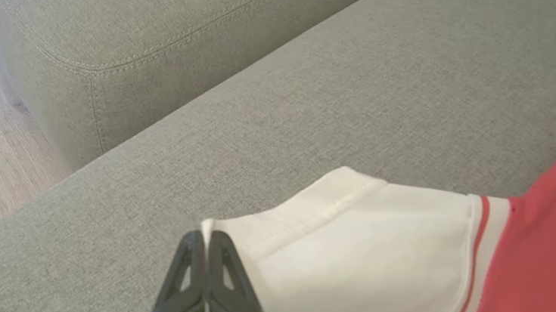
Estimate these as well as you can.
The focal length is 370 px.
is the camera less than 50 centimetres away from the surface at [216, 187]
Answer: yes
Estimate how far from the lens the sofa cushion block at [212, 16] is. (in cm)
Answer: around 39.2 centimetres
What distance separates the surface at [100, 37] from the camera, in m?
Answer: around 0.349 metres
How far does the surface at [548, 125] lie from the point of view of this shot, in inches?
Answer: around 10.4 inches
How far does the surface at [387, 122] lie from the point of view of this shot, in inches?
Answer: around 10.2 inches
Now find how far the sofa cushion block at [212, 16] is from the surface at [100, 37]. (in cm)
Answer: around 11.4 centimetres
